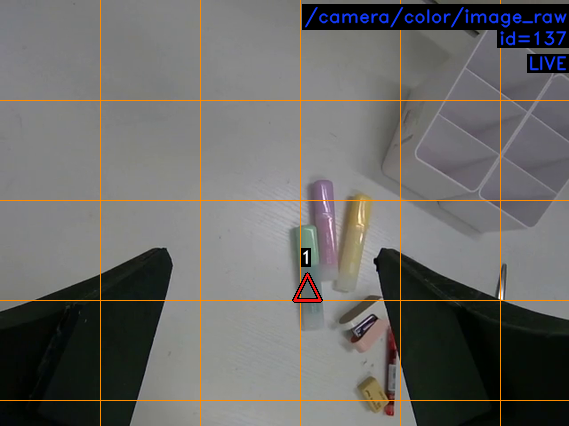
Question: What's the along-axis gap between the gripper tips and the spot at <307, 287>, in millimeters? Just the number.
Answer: 105

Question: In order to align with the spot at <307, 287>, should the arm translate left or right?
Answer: right

